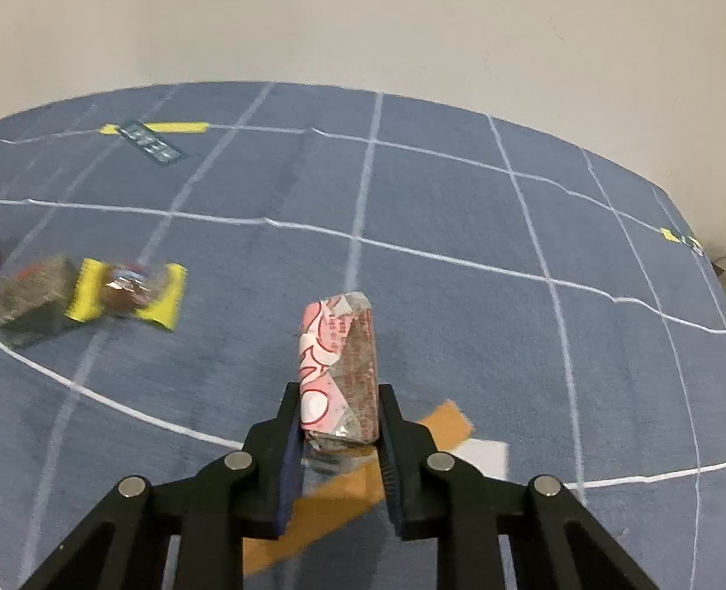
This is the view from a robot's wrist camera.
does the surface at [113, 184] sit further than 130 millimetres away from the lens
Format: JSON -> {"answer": true}
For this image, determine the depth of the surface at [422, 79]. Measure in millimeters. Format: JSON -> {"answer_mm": 336}
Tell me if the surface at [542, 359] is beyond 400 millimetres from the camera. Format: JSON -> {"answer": false}
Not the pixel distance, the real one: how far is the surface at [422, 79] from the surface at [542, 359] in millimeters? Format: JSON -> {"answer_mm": 318}
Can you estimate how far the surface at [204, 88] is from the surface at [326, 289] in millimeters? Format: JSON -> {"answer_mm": 334}
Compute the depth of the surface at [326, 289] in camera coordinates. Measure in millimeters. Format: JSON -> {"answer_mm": 180}
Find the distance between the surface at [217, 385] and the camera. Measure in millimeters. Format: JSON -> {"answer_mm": 141}
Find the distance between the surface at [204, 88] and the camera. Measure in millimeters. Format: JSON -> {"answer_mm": 337}
